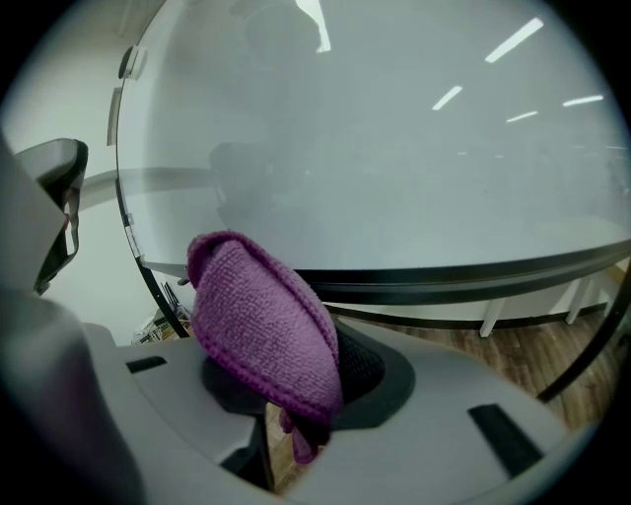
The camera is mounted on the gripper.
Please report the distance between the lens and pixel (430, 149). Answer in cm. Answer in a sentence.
From the look of it, pixel (430, 149) is 18.5 centimetres from the camera.
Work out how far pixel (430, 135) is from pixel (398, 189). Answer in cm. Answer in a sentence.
The distance separating pixel (430, 135) and pixel (398, 189) is roughly 11.4 centimetres.
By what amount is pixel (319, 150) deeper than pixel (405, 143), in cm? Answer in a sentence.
Seen from the camera, pixel (319, 150) lies further off than pixel (405, 143) by about 5.4 centimetres.
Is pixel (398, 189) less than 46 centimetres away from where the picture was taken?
yes
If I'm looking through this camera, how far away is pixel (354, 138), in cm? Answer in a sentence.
Pixel (354, 138) appears at a camera distance of 22.3 centimetres.
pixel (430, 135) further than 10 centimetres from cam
yes
